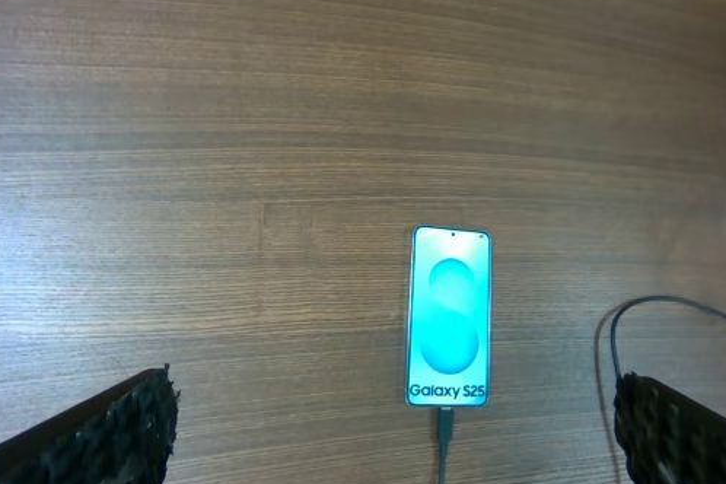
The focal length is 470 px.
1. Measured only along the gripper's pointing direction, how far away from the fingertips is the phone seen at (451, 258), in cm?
28.1 cm more.
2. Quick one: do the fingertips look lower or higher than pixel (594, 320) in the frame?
In the frame, the fingertips appear lower than pixel (594, 320).
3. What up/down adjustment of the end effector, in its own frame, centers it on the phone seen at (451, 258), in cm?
It's 12.7 cm down in the gripper's frame.
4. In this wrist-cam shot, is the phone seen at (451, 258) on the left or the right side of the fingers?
Right, as far as I can tell.
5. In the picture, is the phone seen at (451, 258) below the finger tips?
No.
